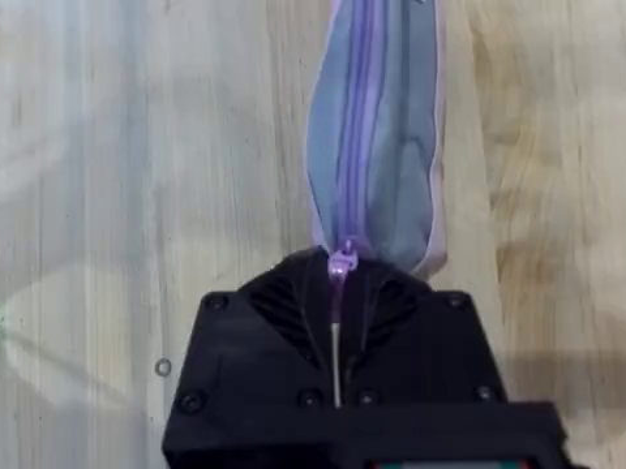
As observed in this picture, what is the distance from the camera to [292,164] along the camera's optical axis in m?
0.33

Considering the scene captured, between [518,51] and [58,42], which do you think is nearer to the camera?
[518,51]

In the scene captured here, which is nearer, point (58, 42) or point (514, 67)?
point (514, 67)

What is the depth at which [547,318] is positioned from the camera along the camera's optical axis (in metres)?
0.28

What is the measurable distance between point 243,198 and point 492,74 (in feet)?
0.60

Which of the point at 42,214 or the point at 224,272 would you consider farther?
the point at 42,214

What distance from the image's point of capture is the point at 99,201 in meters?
0.35

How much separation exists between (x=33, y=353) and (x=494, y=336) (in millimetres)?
319

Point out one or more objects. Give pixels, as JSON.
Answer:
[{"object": "bag", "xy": [376, 143]}]

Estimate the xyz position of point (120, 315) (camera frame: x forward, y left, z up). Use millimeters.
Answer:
(340, 134, -57)

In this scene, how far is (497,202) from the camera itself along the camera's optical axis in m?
0.30

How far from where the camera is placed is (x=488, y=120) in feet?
0.99

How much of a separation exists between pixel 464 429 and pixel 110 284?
30.2cm

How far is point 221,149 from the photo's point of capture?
336mm

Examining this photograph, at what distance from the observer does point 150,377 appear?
1.088ft

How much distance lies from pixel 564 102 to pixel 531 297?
12.5 cm

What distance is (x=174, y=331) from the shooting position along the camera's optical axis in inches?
13.05

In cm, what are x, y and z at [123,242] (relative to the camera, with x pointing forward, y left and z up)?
(34.5, 13.4, -0.6)
